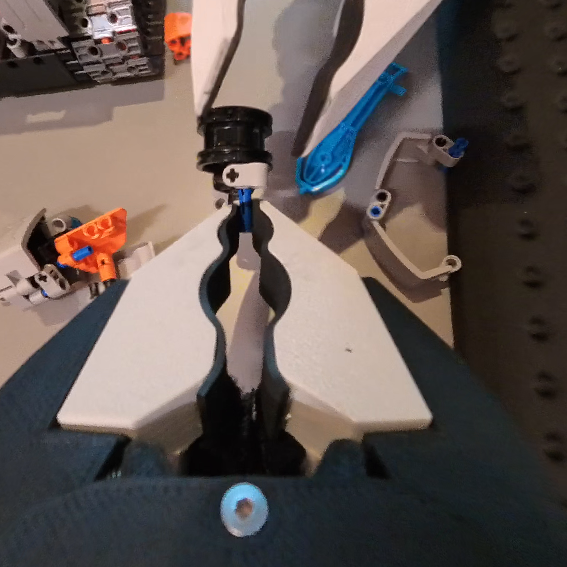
- spatial distance the light grey connector at (246, 174) to the small blue pin at (244, 207): 1.2 centimetres
- farther target (the grey curved panel at (397, 253), the light grey connector at (246, 174)): the grey curved panel
- the surface at (451, 408) depth: 7.1 centimetres
- the surface at (178, 48) camera range: 21.7 centimetres
- which farther the black wheel hub at (233, 136) vs the surface at (77, 83): the surface at (77, 83)
- the small blue pin at (244, 207) camera distance: 13.0 centimetres
- camera-to-surface at (348, 185) distance: 20.5 centimetres
